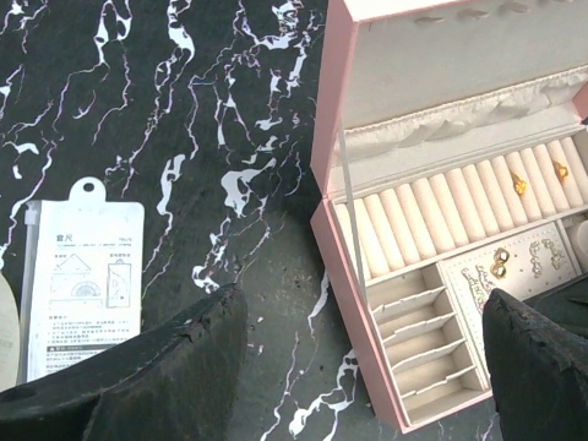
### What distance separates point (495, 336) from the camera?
From where the picture was taken, point (495, 336) is about 12.9 cm away.

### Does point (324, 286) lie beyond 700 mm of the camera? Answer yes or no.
No.

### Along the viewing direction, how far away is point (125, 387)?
In camera coordinates, point (125, 387) has a depth of 8.2 cm.

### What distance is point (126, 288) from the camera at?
Relative to the camera, point (126, 288) sits at a depth of 42.0 cm.

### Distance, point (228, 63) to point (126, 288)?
Point (228, 63) and point (126, 288) are 20.7 cm apart.

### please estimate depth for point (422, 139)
The z-distance from the camera to point (422, 139) is 37.9 cm.

